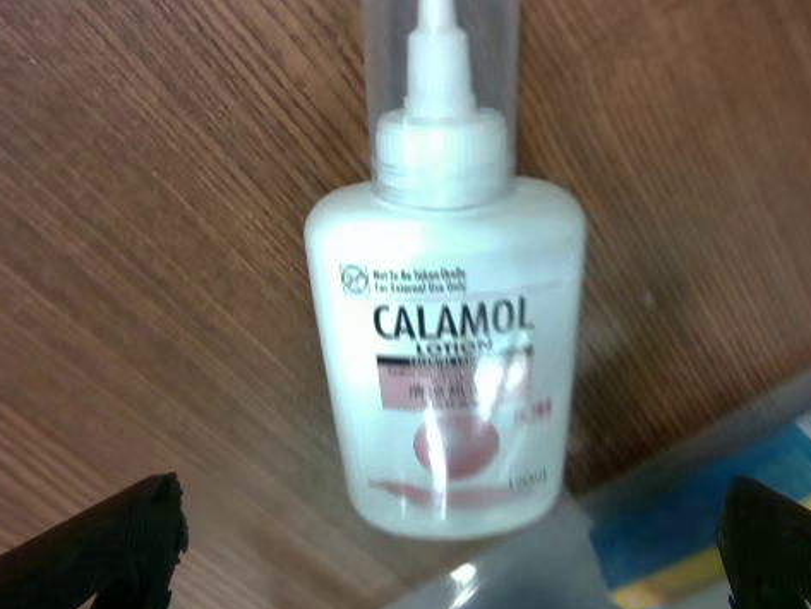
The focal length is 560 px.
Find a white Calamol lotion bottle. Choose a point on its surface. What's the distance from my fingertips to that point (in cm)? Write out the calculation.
Where the fingertips would meet: pixel (449, 506), depth ≈ 9.5 cm
White Calamol lotion bottle: pixel (446, 244), depth ≈ 11.0 cm
Forward = object depth − fingertip depth = 11.0 − 9.5 = 1.5 cm
Right of the fingertips ≈ -0.1 cm
Down from the fingertips ≈ -4.6 cm
Straight-line distance = √(forward² + right² + down²) = √(1.5² + (-0.1)² + (-4.6)²) = 4.8 cm
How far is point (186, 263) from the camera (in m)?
0.143
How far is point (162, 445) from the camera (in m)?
0.171
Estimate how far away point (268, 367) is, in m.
0.159
